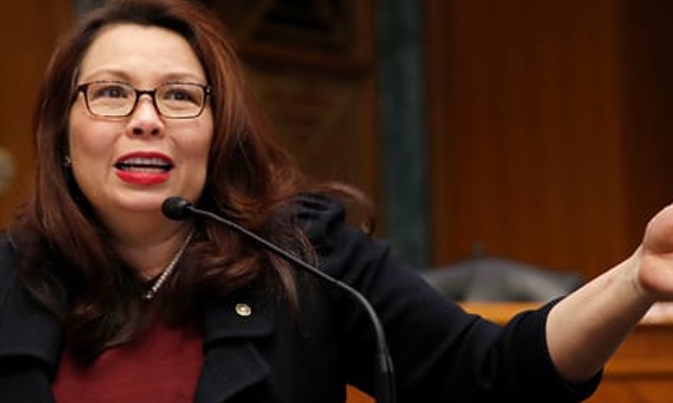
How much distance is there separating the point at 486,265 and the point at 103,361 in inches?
113

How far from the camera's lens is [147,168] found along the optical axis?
14.2 feet

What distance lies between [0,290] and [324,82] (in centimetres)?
925

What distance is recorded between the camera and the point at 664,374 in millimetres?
6296

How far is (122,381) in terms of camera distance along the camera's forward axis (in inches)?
165

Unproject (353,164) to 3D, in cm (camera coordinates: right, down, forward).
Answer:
(7, -15, 1373)

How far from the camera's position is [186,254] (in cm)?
438

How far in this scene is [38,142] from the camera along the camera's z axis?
14.9ft

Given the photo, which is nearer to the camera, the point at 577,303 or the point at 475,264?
the point at 577,303

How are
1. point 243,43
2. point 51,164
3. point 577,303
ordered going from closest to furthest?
point 577,303 < point 51,164 < point 243,43

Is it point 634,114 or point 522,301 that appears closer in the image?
point 522,301

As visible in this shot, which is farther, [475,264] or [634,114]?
[634,114]

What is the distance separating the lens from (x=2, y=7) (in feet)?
37.0

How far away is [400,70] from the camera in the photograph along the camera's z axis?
1383 centimetres

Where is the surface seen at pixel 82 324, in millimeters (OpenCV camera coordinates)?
(-316, 152, 4243)

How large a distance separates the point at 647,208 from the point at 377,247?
352 inches

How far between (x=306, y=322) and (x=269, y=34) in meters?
9.01

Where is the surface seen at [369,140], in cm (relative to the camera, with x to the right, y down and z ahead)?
(13, -25, 1378)

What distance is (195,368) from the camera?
4199 millimetres

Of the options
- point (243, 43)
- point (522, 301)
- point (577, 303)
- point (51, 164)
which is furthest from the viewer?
point (243, 43)

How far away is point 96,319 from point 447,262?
31.1 ft

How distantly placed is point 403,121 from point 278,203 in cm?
936

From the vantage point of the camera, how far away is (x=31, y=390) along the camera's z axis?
4152 millimetres
